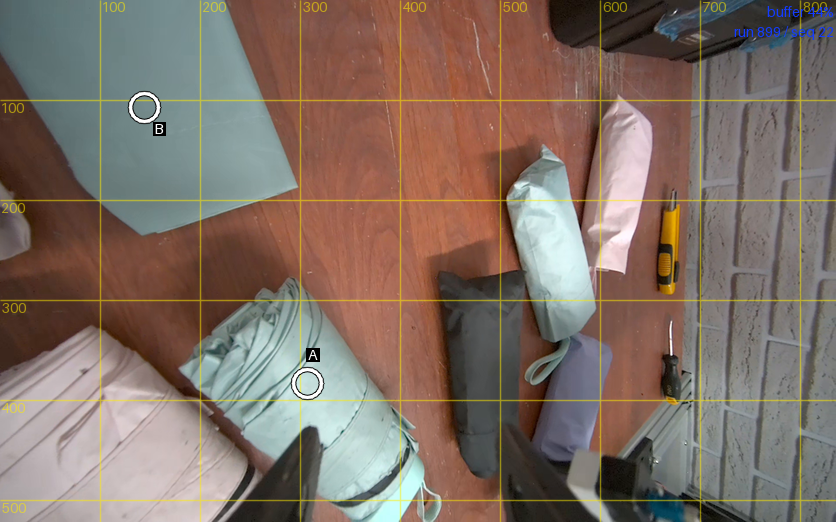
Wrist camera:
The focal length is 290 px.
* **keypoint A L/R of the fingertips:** left
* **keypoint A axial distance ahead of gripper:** 4.4 cm
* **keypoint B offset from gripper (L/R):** 12.1 cm left
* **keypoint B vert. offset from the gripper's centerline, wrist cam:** 8.9 cm up
